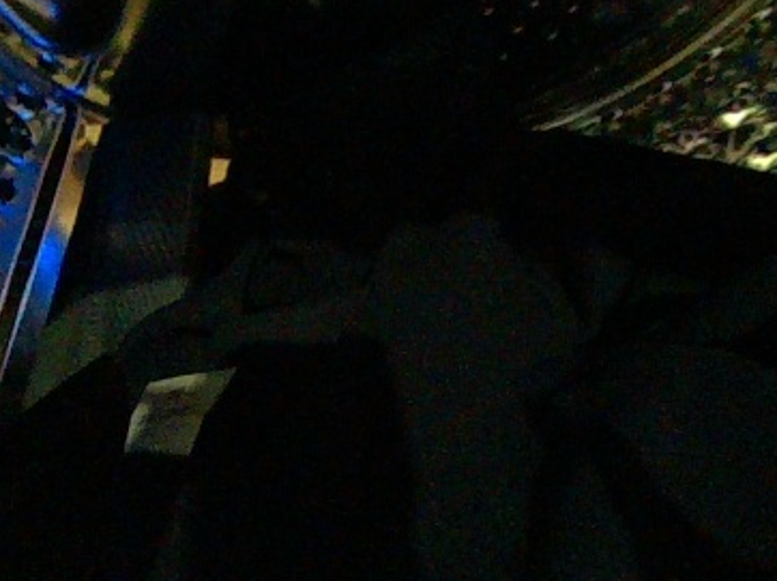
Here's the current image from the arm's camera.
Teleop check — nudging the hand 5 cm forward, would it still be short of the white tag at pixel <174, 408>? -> Yes.
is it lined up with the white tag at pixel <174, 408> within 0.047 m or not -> No.
